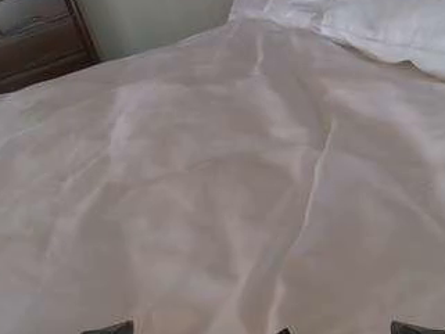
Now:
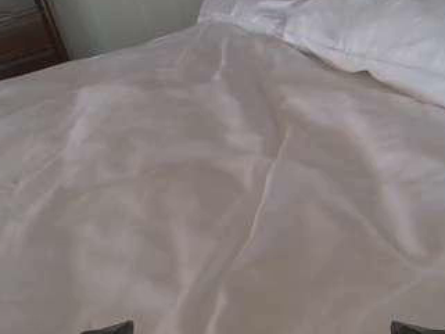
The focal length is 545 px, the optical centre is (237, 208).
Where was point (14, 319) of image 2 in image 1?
[73, 311]
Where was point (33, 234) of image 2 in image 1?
[86, 229]
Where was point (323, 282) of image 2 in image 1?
[383, 270]
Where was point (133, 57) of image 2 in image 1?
[168, 56]
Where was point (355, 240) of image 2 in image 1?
[412, 228]
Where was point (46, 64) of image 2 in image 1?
[78, 67]
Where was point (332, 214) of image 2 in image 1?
[385, 203]
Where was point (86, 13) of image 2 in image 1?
[115, 15]
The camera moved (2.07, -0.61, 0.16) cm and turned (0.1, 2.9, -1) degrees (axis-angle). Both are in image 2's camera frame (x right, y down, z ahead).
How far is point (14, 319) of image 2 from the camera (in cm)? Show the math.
In image 1: (73, 311)
Lens distortion: small
With the camera's turn undone = (73, 311) rotated by (-0.1, -2.9, 1) degrees = (41, 311)
Parallax in x = 41 − 14 = 27 px
Pixels from centre = 41 − 237 = -196 px
Depth = (focal length × move right − pixels from centre × move ahead) ÷ parallax = (545 × 2.07 − (-196) × 0.16) ÷ 27 = (1128.15 − (-31.36)) ÷ 27 = 1159.51 ÷ 27 = 42.9 cm
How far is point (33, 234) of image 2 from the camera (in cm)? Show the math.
In image 1: (86, 229)
Lens distortion: small
With the camera's turn undone = (86, 229) rotated by (-0.1, -2.9, 1) degrees = (55, 227)
Parallax in x = 55 − 33 = 22 px
Pixels from centre = 55 − 237 = -182 px
Depth = (focal length × move right − pixels from centre × move ahead) ÷ parallax = (545 × 2.07 − (-182) × 0.16) ÷ 22 = (1128.15 − (-29.12)) ÷ 22 = 1157.27 ÷ 22 = 52.6 cm
